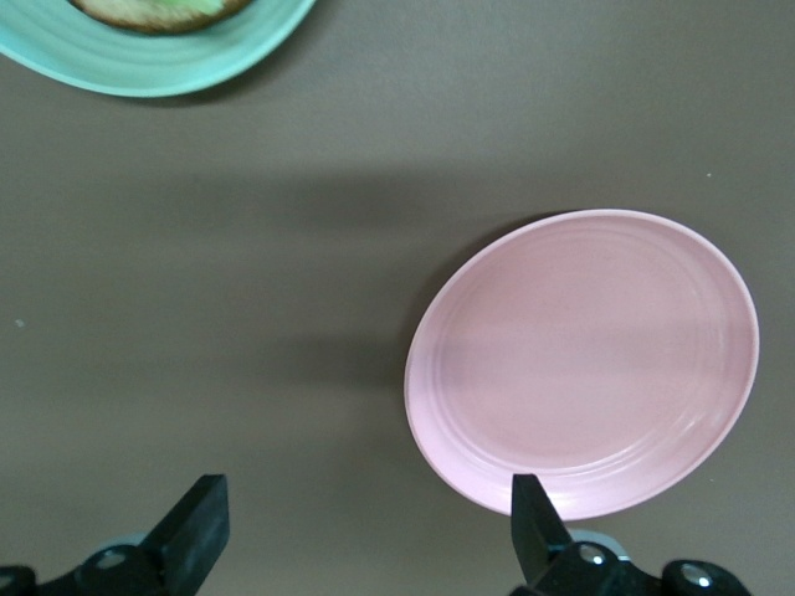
1. In this picture, the blue plate located at 47,36 is left of the gripper or right?
A: left
B: right
A
2. Work out how the tool tip must move in its own frame to touch the pink plate located at 584,359.
A: right 12 cm, then up 2 cm, then forward 13 cm
B: left 12 cm, then up 2 cm, then forward 13 cm
A
3. Homework: given the wrist camera view, must the robot's hand move up or down to point directly at the blue plate located at 47,36?
A: down
B: up
B
4. camera to the blue plate located at 47,36 distance pls
A: 6 cm
B: 12 cm
C: 22 cm
D: 4 cm
C
